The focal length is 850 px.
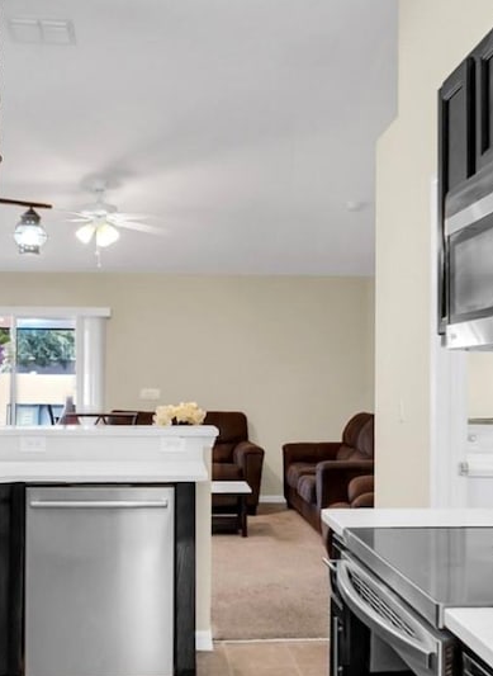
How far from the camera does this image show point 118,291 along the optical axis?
9150mm

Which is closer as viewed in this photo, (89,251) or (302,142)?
(302,142)

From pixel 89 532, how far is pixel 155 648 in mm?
536

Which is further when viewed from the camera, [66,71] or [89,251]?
[89,251]

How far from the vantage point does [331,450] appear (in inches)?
339

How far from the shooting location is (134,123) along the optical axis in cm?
525

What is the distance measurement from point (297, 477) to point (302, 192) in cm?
276

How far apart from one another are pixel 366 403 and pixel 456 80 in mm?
7261

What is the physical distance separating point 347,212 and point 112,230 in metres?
2.12

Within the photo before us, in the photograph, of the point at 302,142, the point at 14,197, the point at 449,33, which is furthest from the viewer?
the point at 14,197

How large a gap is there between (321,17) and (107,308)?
5592mm

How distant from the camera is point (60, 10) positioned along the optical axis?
387 cm

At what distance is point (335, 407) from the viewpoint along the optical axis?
9.22 m

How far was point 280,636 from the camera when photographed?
4068 millimetres

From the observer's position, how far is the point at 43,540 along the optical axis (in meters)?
3.32

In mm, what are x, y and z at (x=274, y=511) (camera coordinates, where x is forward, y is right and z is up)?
(8366, 276, -1725)

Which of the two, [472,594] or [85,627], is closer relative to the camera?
[472,594]

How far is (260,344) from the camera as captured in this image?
9.21m

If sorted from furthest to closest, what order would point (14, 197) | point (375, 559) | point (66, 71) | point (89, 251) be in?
1. point (89, 251)
2. point (14, 197)
3. point (66, 71)
4. point (375, 559)

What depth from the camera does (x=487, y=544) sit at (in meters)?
1.72

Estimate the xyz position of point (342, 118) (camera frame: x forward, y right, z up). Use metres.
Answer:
(5.19, 0.57, 1.29)

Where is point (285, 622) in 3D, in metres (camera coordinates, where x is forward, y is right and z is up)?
(4.30, 0.20, -1.47)

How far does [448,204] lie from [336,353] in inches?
286
